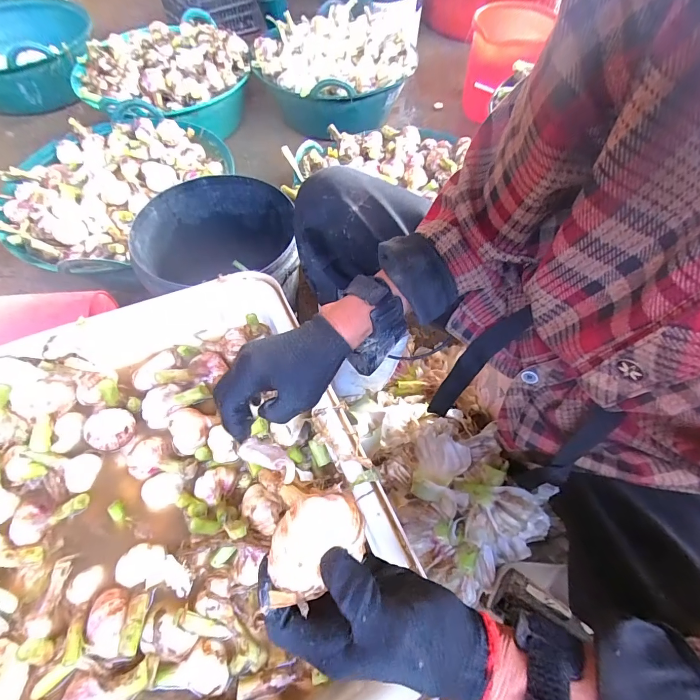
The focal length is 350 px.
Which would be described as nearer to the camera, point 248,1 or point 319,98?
point 319,98

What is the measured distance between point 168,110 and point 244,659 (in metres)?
1.27

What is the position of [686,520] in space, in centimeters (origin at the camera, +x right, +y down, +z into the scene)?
(29.4, 15.0, 30.8)

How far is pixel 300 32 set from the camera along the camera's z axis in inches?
46.16

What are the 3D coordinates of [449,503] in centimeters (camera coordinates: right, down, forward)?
(12.8, 19.9, 45.5)

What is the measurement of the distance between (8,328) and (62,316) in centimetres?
7.7

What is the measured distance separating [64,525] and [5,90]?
155.5 cm

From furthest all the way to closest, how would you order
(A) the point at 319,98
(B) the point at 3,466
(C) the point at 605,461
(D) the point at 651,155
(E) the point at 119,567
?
1. (A) the point at 319,98
2. (B) the point at 3,466
3. (E) the point at 119,567
4. (C) the point at 605,461
5. (D) the point at 651,155

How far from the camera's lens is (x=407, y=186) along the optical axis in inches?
34.13

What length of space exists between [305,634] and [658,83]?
0.33 m

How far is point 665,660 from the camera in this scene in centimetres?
18.9

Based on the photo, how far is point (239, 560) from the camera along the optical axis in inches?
15.02

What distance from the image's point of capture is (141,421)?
46.6 cm

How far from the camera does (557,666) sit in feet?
0.65

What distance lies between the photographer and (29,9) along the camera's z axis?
1.33 meters

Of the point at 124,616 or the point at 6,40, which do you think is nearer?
the point at 124,616

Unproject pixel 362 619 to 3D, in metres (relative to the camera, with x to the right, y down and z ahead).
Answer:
(0.007, 0.147, 0.192)

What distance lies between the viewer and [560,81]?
0.19 m

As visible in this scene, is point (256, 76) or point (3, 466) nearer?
point (3, 466)

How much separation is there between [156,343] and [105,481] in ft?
0.62

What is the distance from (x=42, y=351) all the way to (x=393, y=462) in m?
0.47

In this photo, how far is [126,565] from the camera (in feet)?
1.26

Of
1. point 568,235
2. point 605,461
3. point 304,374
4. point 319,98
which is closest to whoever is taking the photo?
point 568,235
